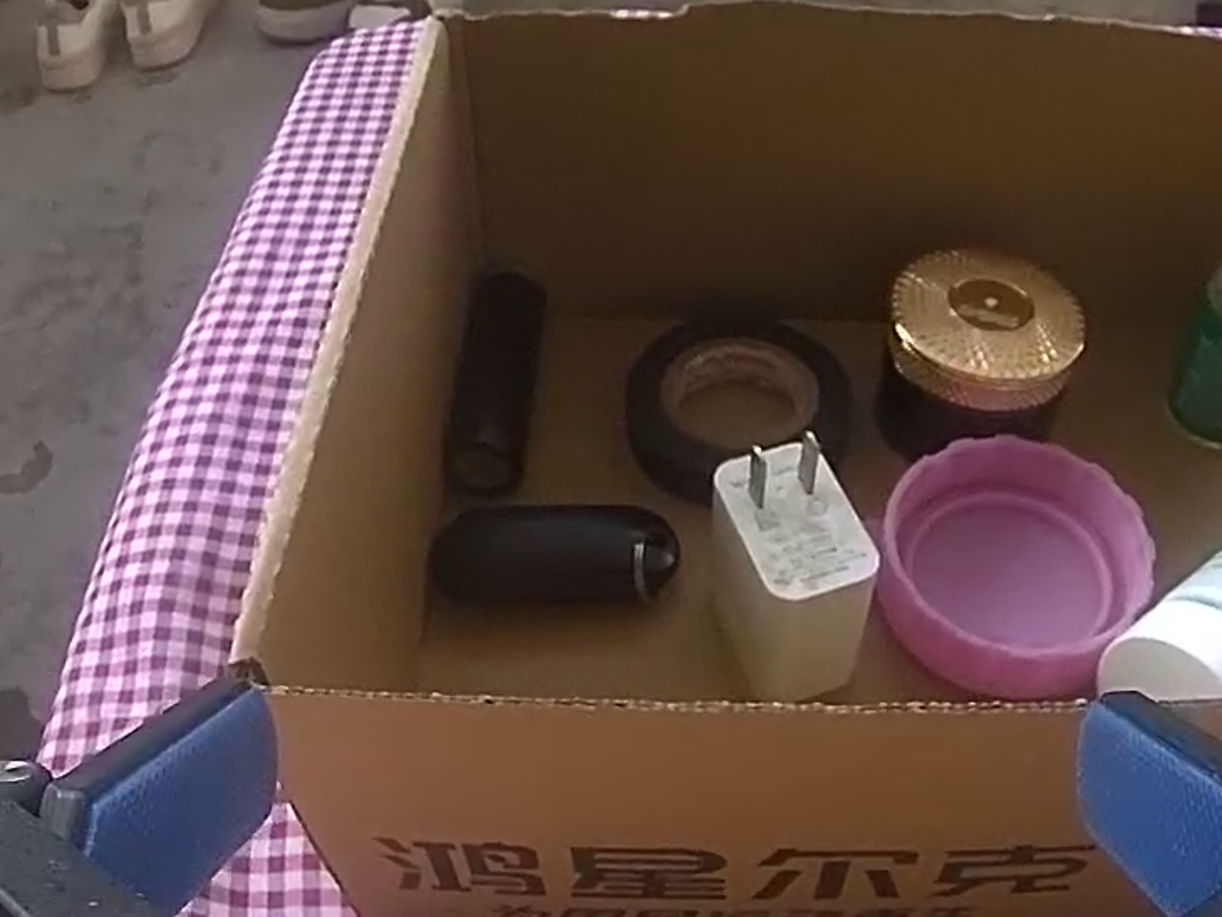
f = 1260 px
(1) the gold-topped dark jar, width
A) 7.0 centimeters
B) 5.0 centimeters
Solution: B)
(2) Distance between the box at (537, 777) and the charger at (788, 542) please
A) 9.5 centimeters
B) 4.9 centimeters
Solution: A)
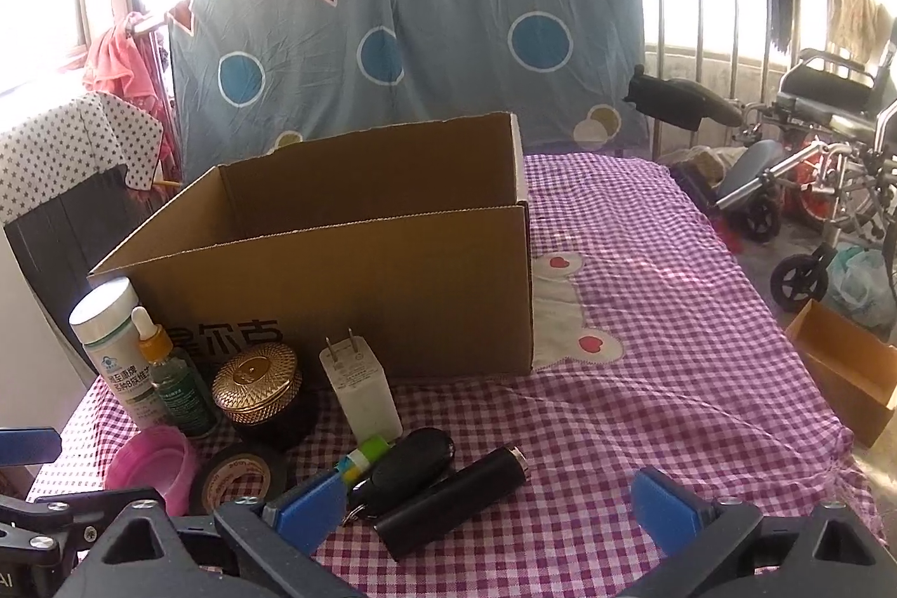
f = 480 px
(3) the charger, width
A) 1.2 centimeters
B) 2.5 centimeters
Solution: B)
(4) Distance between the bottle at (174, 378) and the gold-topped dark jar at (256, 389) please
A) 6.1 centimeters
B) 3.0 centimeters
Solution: A)
